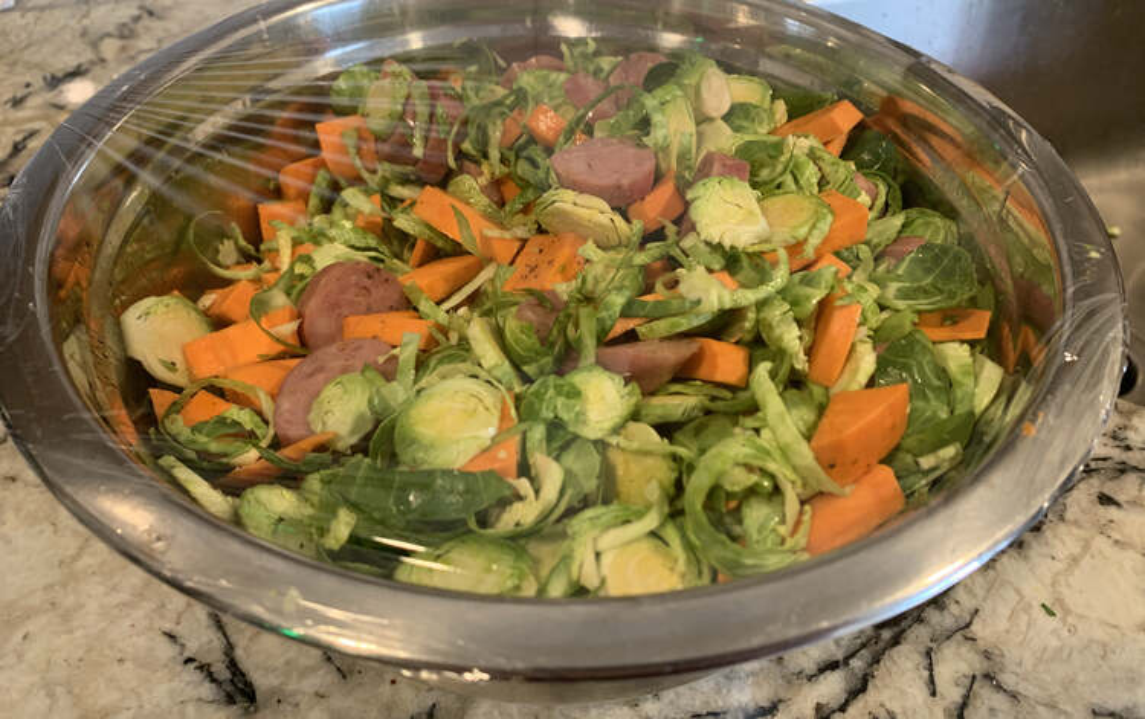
What's the distance from my viewpoint to the mixed vegetable salad located at (x=573, y=335)?
Answer:
12.9 in
Tell me the distance from the viewpoint to the sliced sausage located at (x=321, y=377).
Answer:
13.1 in
Distance from camera: which is greater, pixel (x=622, y=382) or pixel (x=837, y=597)?
Answer:
Pixel (x=622, y=382)
What distance separates pixel (x=573, y=556) from the camera?
Answer:
11.6 in
